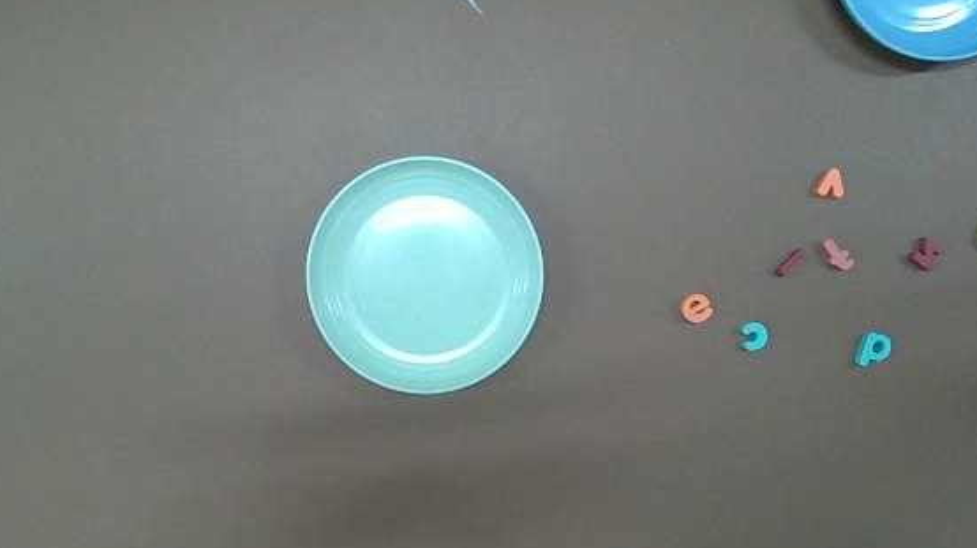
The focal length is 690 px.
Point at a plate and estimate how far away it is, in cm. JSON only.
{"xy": [425, 268], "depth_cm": 58.8}
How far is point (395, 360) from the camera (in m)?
0.592
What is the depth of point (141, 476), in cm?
60.8
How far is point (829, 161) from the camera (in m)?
0.594
